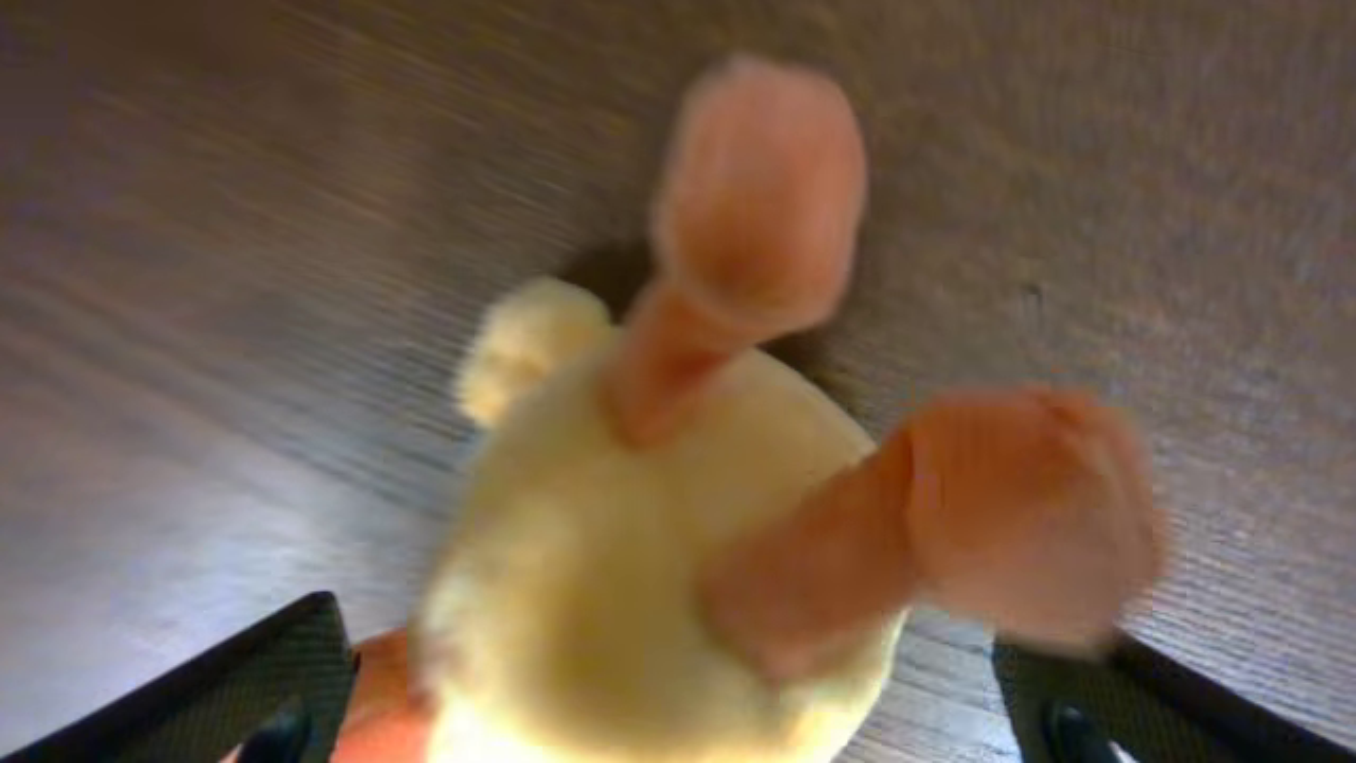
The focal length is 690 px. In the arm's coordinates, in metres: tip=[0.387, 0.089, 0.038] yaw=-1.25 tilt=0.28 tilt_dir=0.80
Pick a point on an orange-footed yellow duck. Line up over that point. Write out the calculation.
Orange-footed yellow duck: pixel (615, 573)
Where the gripper would land: (673, 626)
Offset right in the picture ≈ -0.007 m
Offset up in the picture ≈ 0.011 m
Picture right, in the arm's axes = (cos(yaw), sin(yaw)) = (cos(-1.25), sin(-1.25)) = (0.315, -0.949)
Picture up, in the arm's axes = (-sin(yaw), cos(yaw)) = (0.949, 0.315)
Move = offset right × picture right + offset up × picture up = -0.007 × (0.315, -0.949) + 0.011 × (0.949, 0.315) = (0.008, 0.010) m
Goal = tip + move = (0.387, 0.089) + (0.008, 0.010) = (0.395, 0.099) m
Length of the move = √(0.008² + 0.010²) = 0.013 m
Lined up before the move (within 0.02 m)? 0.013 < 0.02, so yes
